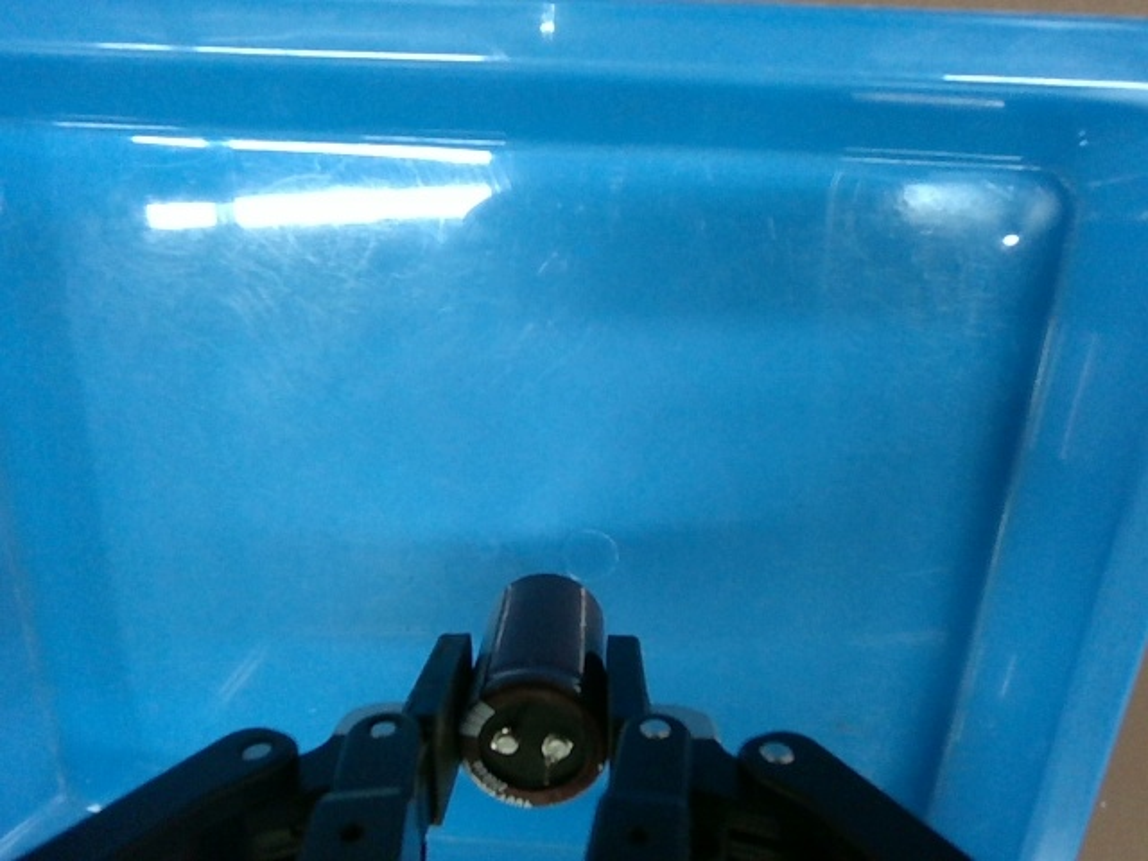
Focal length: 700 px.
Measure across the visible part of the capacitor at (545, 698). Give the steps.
True size: about 5.0 cm
Edges: (516, 803), (578, 583)
Size in the image = sqrt((578 - 516)^2 + (803 - 583)^2) = 229 px
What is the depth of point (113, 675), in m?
0.216
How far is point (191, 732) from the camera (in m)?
0.222
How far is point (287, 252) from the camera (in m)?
0.176
